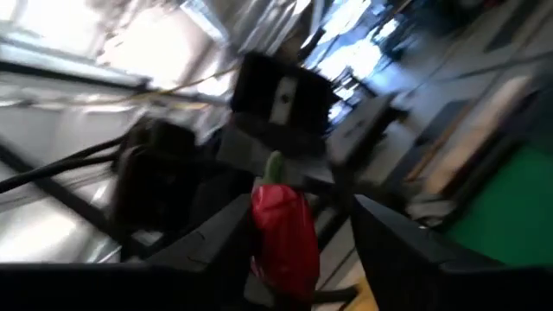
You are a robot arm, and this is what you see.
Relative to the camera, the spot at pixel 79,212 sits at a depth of 56 centimetres.
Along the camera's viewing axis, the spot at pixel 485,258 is 6 centimetres out.
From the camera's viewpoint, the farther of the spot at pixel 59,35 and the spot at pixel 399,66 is the spot at pixel 399,66.
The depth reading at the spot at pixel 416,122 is 311 centimetres.
